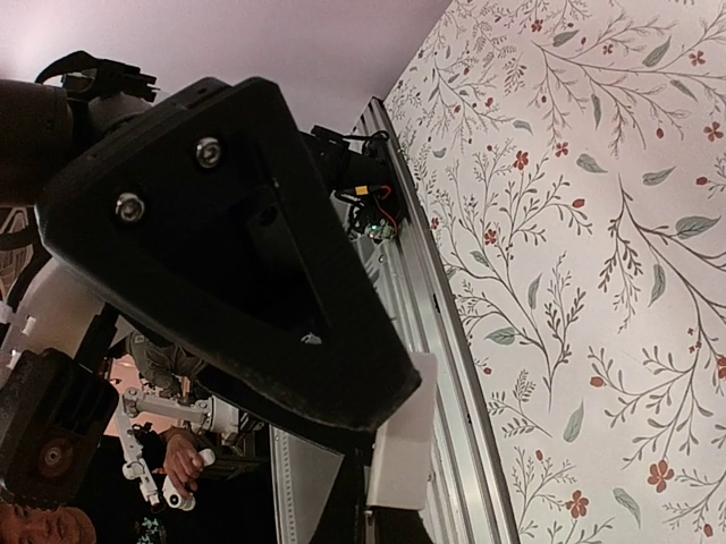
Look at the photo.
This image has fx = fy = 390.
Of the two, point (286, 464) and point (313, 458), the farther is point (286, 464).
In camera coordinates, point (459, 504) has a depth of 29 cm.
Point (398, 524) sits 6 cm from the camera.
